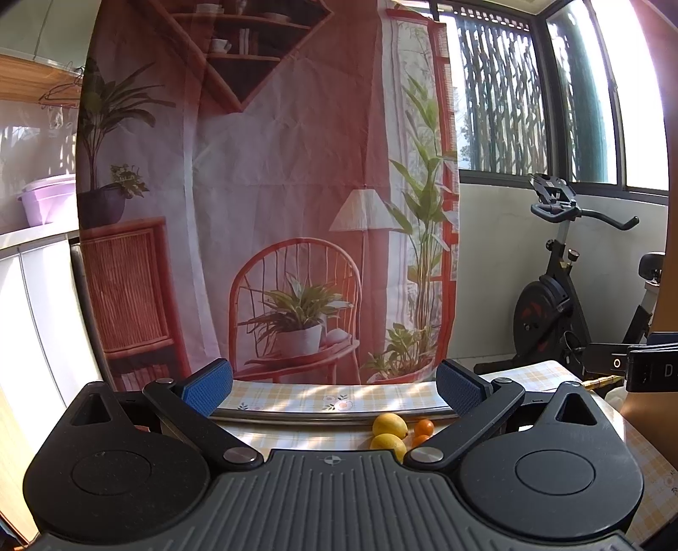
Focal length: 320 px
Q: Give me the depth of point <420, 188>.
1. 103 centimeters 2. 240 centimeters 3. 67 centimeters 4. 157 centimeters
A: 1. 103 centimeters
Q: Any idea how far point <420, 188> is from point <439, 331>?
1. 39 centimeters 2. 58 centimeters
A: 2. 58 centimeters
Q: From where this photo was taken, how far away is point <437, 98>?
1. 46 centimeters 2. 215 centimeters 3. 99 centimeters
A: 3. 99 centimeters
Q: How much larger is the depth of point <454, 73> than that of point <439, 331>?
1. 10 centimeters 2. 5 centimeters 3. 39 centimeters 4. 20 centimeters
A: 4. 20 centimeters
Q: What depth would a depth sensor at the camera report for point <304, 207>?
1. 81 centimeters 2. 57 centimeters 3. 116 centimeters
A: 1. 81 centimeters
